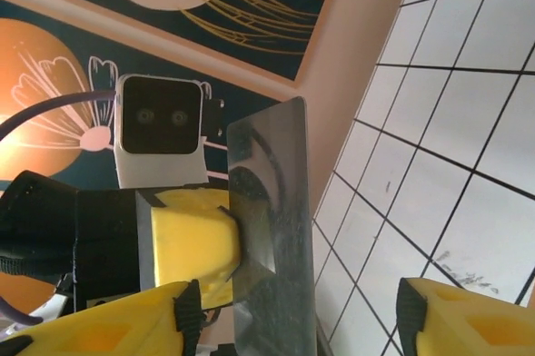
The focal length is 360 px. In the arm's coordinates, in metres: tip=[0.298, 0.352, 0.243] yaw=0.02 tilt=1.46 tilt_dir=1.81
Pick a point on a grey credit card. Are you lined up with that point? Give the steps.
Grey credit card: at (272, 207)
Where the gripper would land if lowered vertically: right of the image
Error right in the image ≈ 0.003 m
Error up in the image ≈ 0.026 m
Image right, in the arm's axes = (cos(yaw), sin(yaw)) = (cos(0.02), sin(0.02)) = (1.000, 0.020)
Image up, in the arm's axes = (-sin(yaw), cos(yaw)) = (-0.020, 1.000)
Move = error right × image right + error up × image up = 0.003 × (1.000, 0.020) + 0.026 × (-0.020, 1.000) = (0.002, 0.026) m
Target = tip + move = (0.298, 0.352) + (0.002, 0.026) = (0.300, 0.378) m
Distance to move = √(0.002² + 0.026²) = 0.026 m
Lined up (within 0.02 m)? 0.026 ≥ 0.02, so no
